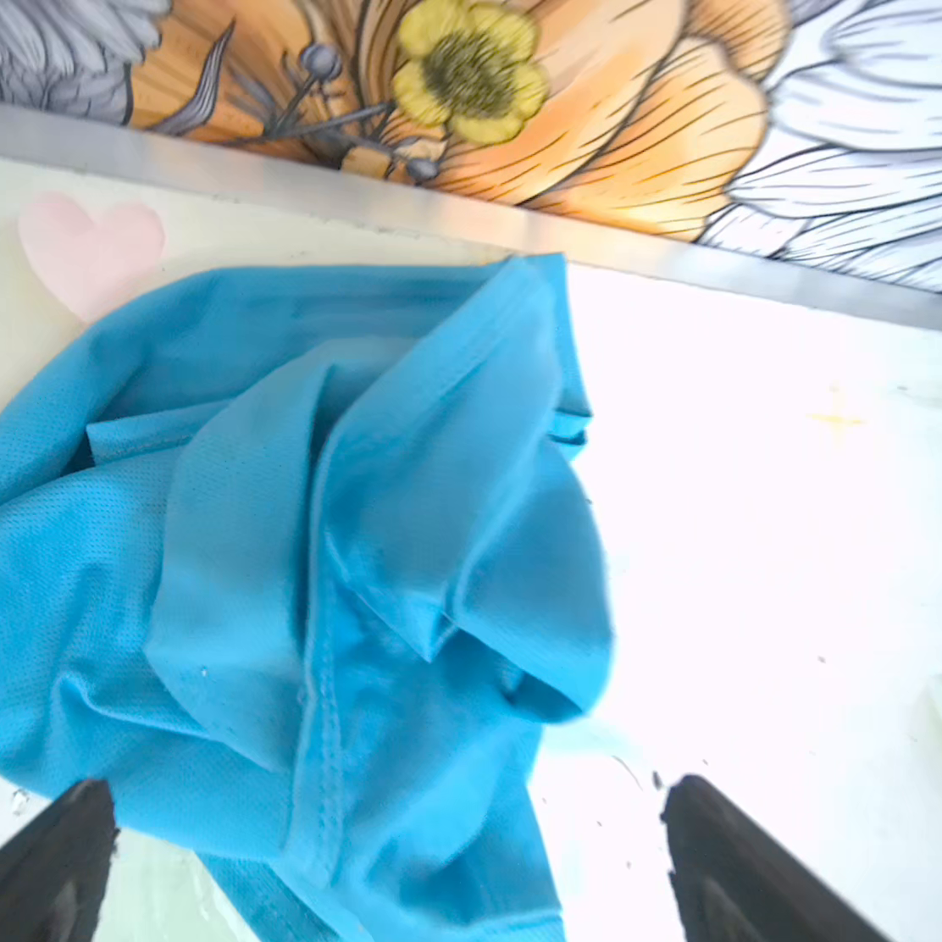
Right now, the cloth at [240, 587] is 6.4 cm from the gripper tips.
